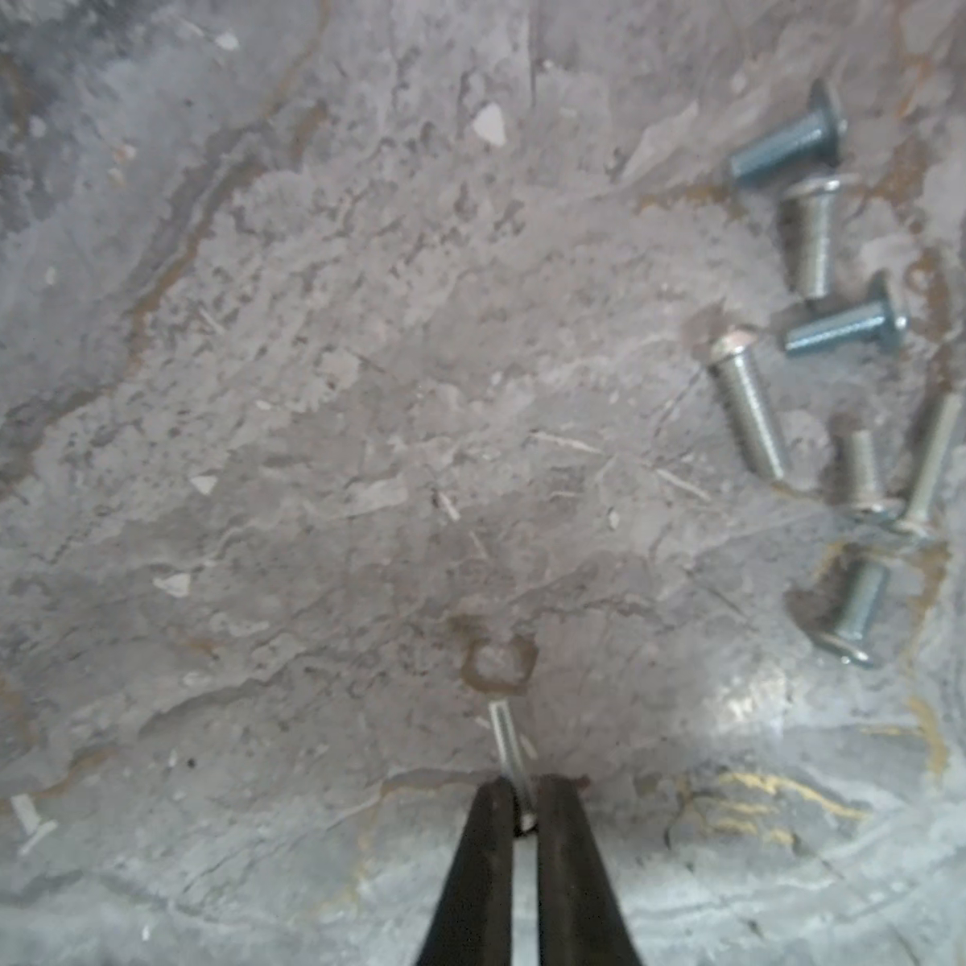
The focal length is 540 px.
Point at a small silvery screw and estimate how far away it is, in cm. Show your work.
Position in the image: (734, 370)
Opposite edges: (727, 333), (768, 481)
Apparent span = √((768 - 727)² + (481 - 333)²) = 154 px
Actual span ≈ 2.3 cm
Depth = focal length · actual span / apparent span = 540 · 2.3 / 154 = 8.1 cm
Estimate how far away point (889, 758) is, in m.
0.09
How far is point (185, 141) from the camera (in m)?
0.09
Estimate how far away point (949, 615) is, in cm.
8.7
